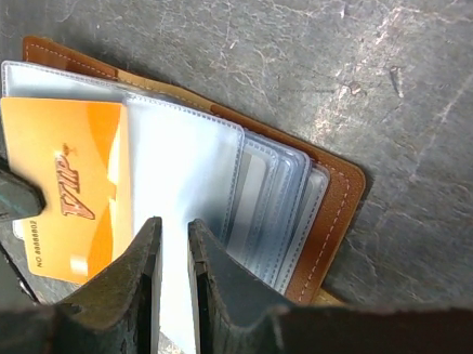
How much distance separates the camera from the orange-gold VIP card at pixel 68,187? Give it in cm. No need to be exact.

It's about 18 centimeters away.

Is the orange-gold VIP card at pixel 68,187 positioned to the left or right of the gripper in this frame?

That's left.

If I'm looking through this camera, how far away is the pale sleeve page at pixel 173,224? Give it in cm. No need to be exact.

The pale sleeve page at pixel 173,224 sits about 16 centimeters away.

